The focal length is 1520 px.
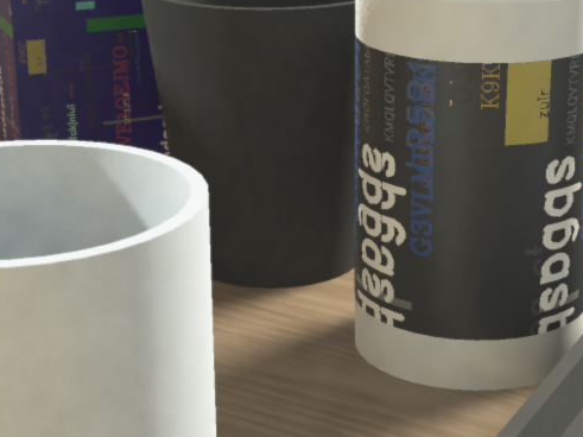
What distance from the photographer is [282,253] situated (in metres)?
0.479

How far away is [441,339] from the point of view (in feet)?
1.346

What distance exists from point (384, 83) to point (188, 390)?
0.519ft

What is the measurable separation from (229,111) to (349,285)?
7.1cm

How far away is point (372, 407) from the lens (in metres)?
0.404

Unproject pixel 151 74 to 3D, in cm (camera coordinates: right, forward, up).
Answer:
(-4.9, 53.7, 5.1)

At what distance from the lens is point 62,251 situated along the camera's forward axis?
30.0cm

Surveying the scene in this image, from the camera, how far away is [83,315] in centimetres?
23.9

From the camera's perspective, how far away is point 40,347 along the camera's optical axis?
23.8 cm

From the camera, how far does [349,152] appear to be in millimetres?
474

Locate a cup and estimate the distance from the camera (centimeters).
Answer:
(263, 109), 45.7 centimeters

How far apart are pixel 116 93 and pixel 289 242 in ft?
0.320

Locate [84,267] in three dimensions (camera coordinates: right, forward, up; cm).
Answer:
(-3.2, 23.7, -0.8)

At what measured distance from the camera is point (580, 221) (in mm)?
410
